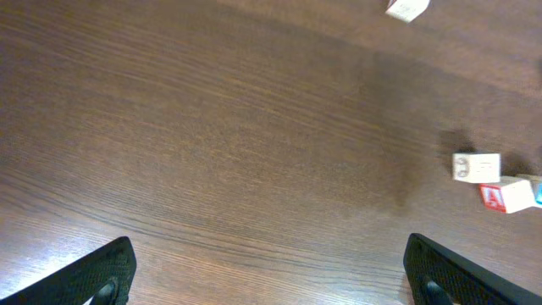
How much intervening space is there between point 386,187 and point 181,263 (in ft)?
0.81

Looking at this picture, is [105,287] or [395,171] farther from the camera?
[395,171]

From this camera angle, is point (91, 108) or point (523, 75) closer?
point (91, 108)

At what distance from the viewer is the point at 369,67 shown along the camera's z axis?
30.7cm

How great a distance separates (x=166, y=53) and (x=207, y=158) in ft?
0.40

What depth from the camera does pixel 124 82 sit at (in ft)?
0.96

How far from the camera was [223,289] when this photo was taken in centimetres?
30.7

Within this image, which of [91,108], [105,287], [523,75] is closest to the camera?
[105,287]

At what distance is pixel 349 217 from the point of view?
31.1cm

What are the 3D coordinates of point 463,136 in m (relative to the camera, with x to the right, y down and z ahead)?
(0.222, -0.019, 0.315)

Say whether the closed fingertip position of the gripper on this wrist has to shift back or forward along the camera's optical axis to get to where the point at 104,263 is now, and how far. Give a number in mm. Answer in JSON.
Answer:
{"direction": "back", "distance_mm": 17}

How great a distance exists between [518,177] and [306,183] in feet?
0.76

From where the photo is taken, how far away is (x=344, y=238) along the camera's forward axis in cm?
31.2

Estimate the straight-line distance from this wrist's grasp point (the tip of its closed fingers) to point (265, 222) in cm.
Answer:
21.6

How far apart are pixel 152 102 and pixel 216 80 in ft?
0.24

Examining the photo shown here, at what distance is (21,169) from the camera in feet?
0.95

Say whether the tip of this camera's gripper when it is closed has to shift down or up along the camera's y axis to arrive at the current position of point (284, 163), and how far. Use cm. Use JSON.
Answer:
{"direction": "up", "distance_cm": 2.3}

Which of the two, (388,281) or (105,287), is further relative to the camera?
(388,281)

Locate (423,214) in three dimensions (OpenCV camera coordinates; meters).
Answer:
(0.176, 0.071, 0.316)

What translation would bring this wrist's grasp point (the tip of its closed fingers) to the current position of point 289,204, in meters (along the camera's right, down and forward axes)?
(0.020, 0.024, 0.212)

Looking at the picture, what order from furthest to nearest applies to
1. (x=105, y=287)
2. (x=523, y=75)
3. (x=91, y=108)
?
(x=523, y=75), (x=91, y=108), (x=105, y=287)

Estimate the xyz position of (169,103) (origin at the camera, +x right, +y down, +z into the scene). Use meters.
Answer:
(-0.110, -0.053, 0.296)

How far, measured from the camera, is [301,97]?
0.30m

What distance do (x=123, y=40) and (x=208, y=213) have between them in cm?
20.8

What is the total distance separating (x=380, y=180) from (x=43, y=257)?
1.248 ft

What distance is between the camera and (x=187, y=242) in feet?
0.99

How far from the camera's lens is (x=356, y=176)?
1.018 feet
